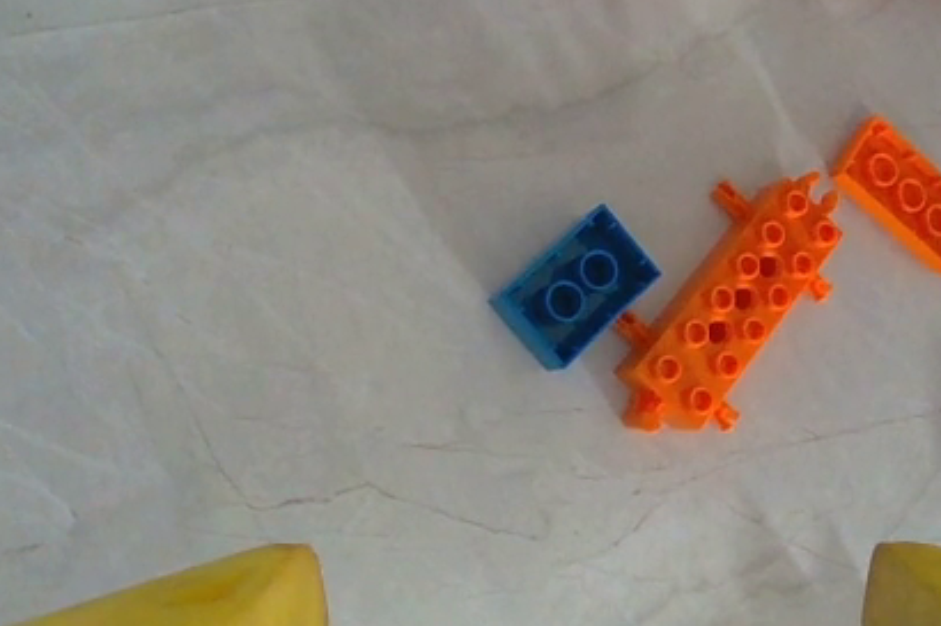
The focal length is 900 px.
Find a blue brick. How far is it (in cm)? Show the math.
Pixel: (595, 271)
Edges: (522, 339), (632, 241)
Span in the image = √((632 - 522)² + (339 - 241)²) = 147 px
Actual span ≈ 5.0 cm
Depth = focal length × actual span / span in the image = 900 × 5.0 / 147 = 30.6 cm
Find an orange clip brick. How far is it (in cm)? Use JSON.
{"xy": [687, 358], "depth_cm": 30.8}
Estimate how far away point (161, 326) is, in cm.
27.1
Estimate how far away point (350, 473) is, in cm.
28.3
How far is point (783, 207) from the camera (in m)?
0.328
